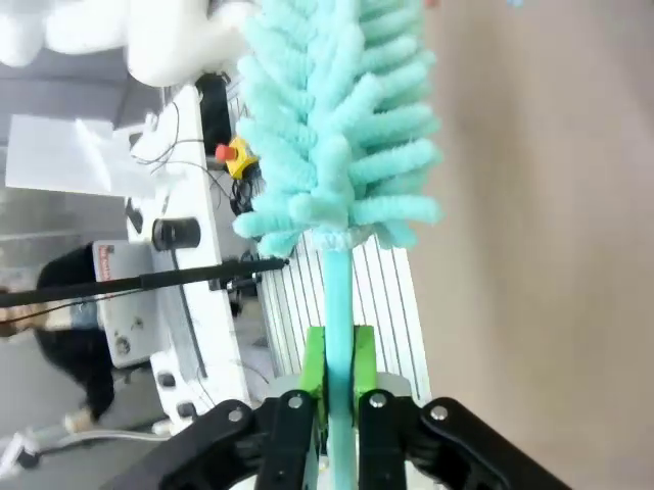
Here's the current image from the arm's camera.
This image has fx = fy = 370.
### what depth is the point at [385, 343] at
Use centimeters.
65.8

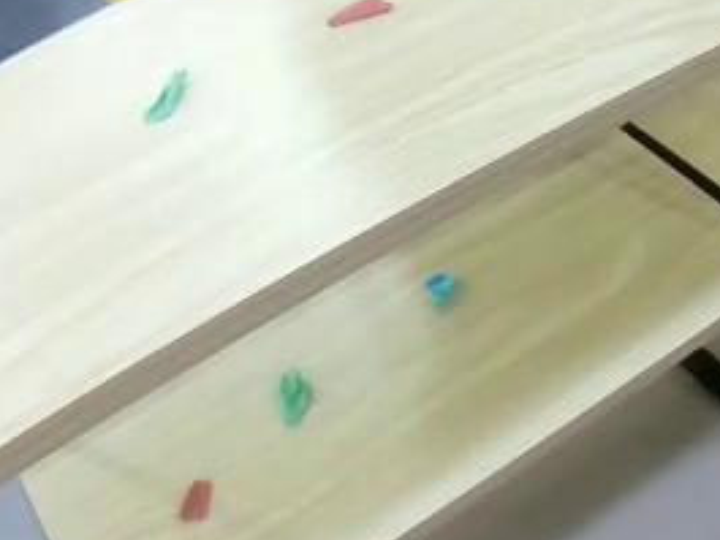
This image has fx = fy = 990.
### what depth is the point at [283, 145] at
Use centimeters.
33.7

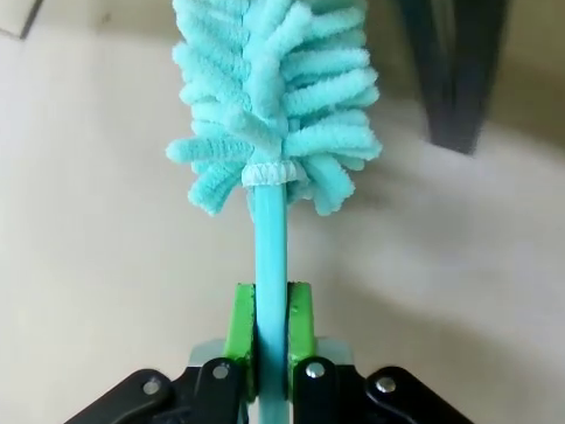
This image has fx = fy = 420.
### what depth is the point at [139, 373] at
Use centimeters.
9.6

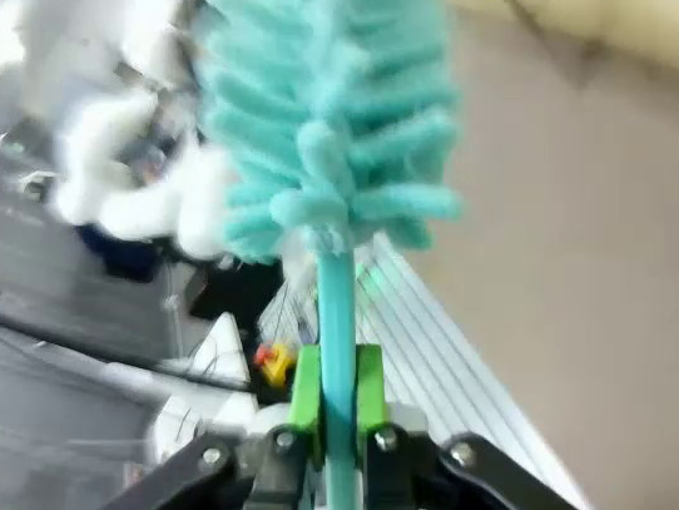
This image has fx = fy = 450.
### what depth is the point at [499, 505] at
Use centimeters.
7.5

